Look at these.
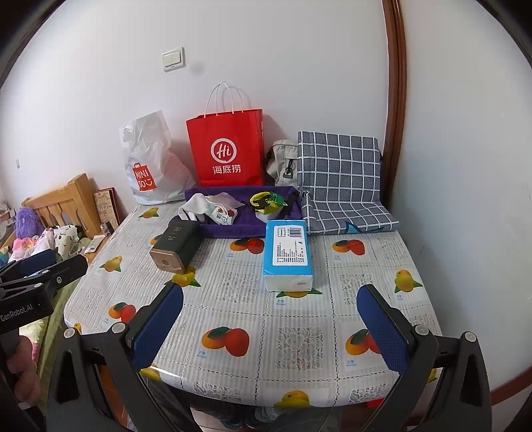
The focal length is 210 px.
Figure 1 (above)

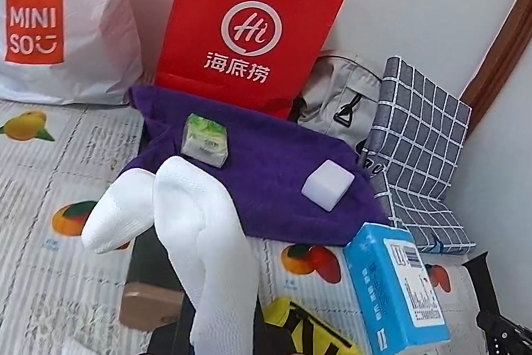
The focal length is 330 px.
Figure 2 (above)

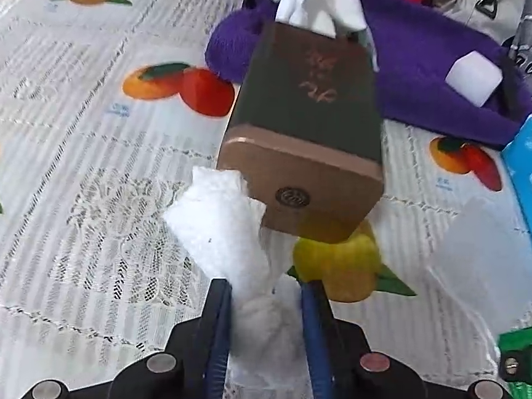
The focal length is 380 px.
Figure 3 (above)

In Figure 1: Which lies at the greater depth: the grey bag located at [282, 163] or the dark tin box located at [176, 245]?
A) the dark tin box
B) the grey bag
B
